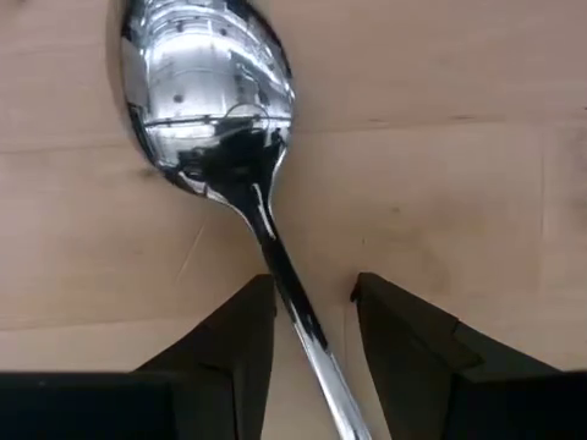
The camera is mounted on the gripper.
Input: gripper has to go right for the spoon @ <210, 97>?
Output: no
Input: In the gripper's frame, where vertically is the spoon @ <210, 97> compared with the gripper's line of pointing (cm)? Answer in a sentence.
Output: In tool coordinates, the vertical delta from the gripper's pointing axis to the spoon @ <210, 97> is 5.2 centimeters up.
